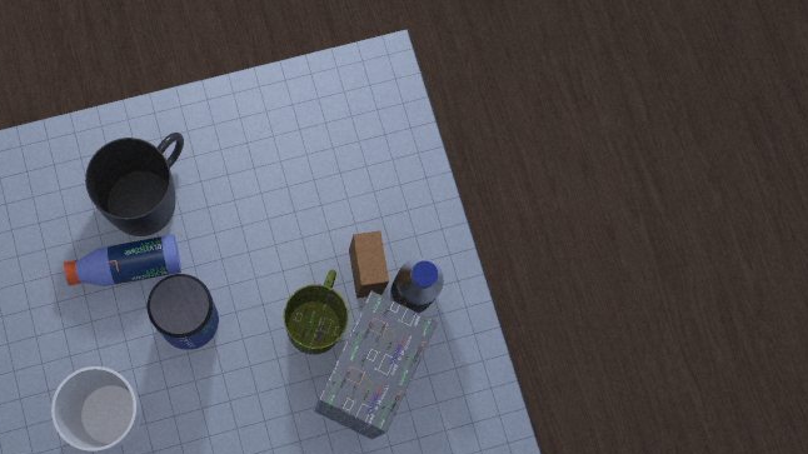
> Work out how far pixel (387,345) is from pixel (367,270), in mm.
Roughly 140 mm.
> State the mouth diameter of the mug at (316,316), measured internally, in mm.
Roughly 72 mm.
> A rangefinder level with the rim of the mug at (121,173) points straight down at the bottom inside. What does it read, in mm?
Roughly 102 mm.
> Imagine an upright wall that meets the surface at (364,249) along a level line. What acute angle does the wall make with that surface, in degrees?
Roughly 90 degrees.
